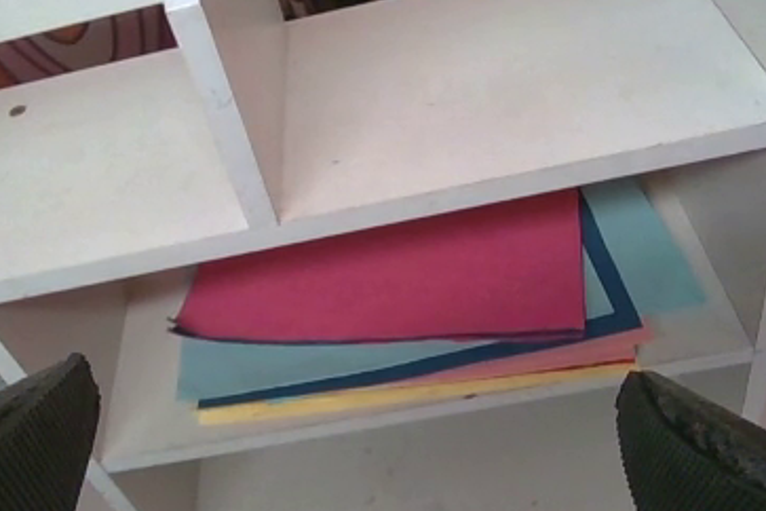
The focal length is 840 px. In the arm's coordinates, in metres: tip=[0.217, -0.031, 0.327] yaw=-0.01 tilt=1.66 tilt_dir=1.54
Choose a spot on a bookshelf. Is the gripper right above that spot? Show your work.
Bookshelf: pixel (41, 214)
Going straight down, the gripper lands: below the image
Error right in the image ≈ -0.150 m
Error up in the image ≈ 0.167 m
Image right, in the arm's axes = (cos(yaw), sin(yaw)) = (cos(-0.01), sin(-0.01)) = (1.000, -0.010)
Image up, in the arm's axes = (-sin(yaw), cos(yaw)) = (0.010, 1.000)
Move = error right × image right + error up × image up = -0.150 × (1.000, -0.010) + 0.167 × (0.010, 1.000) = (-0.148, 0.169) m
New position = tip + move = (0.217, -0.031) + (-0.148, 0.169) = (0.069, 0.138) m
Length of the move = √((-0.148)² + 0.169²) = 0.225 m
Lined up (within 0.02 m)? 0.225 ≥ 0.02, so no
